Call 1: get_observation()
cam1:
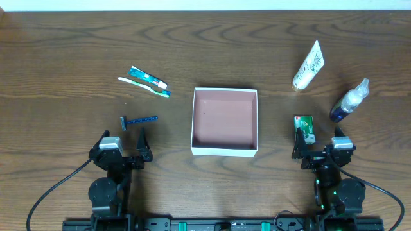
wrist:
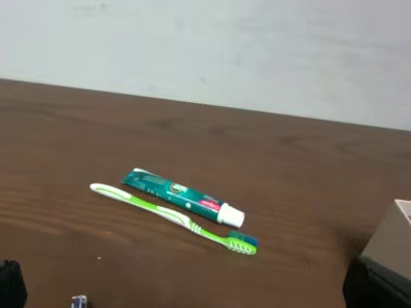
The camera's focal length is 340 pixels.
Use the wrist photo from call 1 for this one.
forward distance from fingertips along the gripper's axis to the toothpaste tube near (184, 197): 9.2 in.
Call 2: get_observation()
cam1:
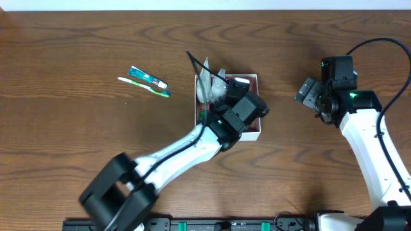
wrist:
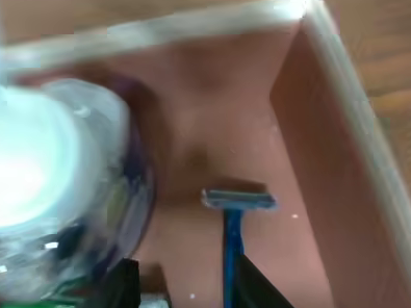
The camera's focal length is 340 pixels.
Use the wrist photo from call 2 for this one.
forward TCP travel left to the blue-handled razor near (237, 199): 4.1 in.
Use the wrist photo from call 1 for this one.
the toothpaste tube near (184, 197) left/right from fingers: 0.3 in right.
